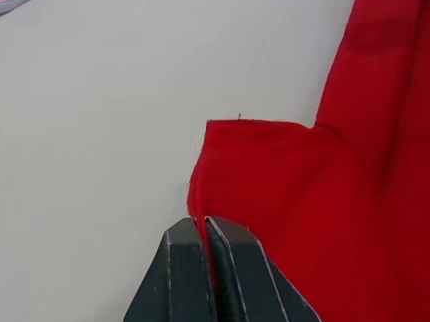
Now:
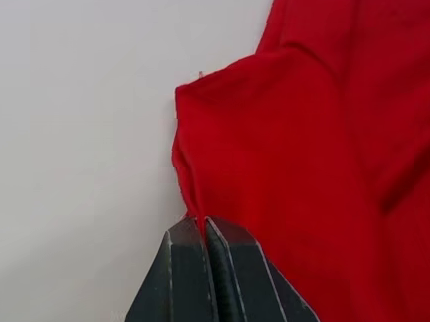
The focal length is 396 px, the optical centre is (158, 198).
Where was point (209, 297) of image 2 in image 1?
on the gripper
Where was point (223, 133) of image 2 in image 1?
hidden
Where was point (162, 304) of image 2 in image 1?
on the gripper
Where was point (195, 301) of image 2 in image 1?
on the gripper
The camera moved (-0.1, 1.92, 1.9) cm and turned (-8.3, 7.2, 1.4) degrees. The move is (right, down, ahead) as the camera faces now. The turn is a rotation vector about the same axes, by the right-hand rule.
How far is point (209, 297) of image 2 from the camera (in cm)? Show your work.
In image 1: it moves with the camera, so can't triangulate
Depth ≈ 6.4 cm
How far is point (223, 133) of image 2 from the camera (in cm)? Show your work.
In image 1: hidden, so can't triangulate
Depth ≈ 12.7 cm
